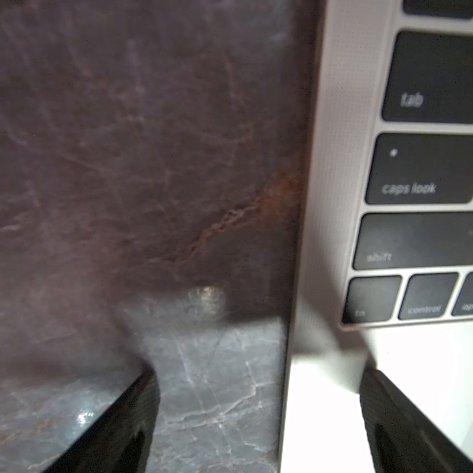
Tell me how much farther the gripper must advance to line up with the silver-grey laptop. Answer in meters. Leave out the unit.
0.006
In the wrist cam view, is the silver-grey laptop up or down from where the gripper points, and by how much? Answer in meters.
up: 0.043
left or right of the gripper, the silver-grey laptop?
right
